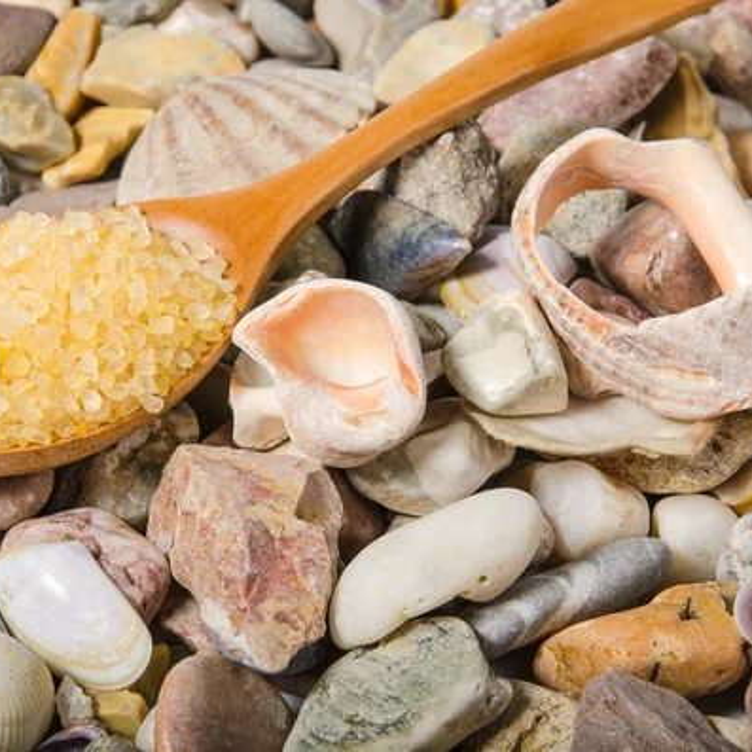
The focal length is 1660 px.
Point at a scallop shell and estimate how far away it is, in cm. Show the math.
Pixel: (241, 129)
Edges: (122, 173), (366, 86)
Size in pixels = sqrt((366 - 122)^2 + (173 - 86)^2) = 259 px
True size ≈ 4.0 cm
Depth = focal length * true size / size in pixels = 1660 * 4.0 / 259 = 25.6 cm
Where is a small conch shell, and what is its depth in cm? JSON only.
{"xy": [705, 334], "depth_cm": 21.1}
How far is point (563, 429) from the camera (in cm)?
22.1
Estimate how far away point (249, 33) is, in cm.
28.5
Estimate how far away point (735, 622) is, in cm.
20.4
